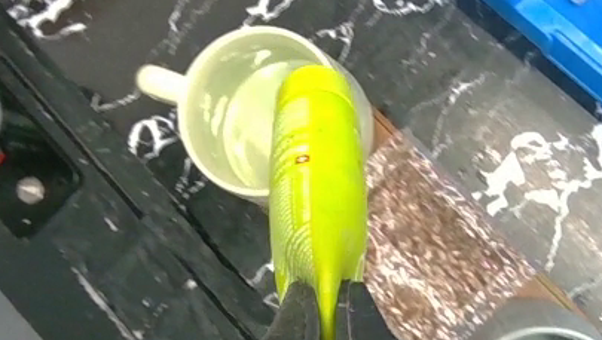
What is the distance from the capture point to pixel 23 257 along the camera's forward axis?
1.636ft

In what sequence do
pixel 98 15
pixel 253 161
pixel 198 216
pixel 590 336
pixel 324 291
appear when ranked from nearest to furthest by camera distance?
pixel 324 291 → pixel 590 336 → pixel 253 161 → pixel 198 216 → pixel 98 15

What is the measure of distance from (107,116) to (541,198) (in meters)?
0.32

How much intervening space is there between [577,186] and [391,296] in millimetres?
168

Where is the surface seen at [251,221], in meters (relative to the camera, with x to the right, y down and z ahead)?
(-0.034, 0.037, 0.461)

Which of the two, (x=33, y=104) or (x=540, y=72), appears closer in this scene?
(x=540, y=72)

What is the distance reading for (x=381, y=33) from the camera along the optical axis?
452mm

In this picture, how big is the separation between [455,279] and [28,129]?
349 mm

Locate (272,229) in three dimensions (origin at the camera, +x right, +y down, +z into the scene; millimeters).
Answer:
(-7, 16, 169)

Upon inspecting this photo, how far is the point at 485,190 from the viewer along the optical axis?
0.43 metres

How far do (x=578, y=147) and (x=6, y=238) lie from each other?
423 mm

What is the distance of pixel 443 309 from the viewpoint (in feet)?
1.06

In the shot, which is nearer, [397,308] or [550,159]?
[397,308]

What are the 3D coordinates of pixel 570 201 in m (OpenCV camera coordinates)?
(0.177, 0.021, 0.413)

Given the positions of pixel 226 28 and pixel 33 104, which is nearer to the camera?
pixel 226 28

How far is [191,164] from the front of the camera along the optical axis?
476 mm

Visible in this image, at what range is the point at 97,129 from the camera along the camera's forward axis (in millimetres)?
499

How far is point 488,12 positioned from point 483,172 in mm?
109

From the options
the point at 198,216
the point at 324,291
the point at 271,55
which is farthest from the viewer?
the point at 198,216

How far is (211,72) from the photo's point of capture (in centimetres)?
37.1

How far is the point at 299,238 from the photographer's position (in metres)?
0.15

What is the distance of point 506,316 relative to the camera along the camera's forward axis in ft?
1.05

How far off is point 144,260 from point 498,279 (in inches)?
10.63
